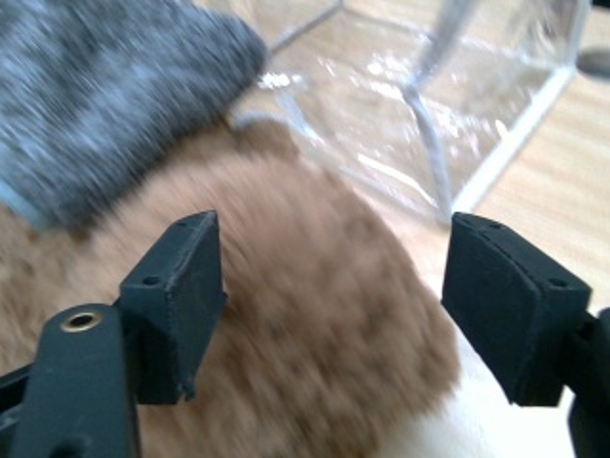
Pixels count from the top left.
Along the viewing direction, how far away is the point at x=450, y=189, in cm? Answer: Somewhere near 28.0 cm.
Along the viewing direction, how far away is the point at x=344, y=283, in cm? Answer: Somewhere near 13.9 cm.
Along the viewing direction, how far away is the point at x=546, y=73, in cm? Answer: Somewhere near 34.5 cm.
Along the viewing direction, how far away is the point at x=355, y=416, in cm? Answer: Somewhere near 13.6 cm.
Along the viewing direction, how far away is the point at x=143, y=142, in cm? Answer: Somewhere near 17.3 cm.
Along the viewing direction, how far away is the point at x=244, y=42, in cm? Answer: Somewhere near 18.6 cm.
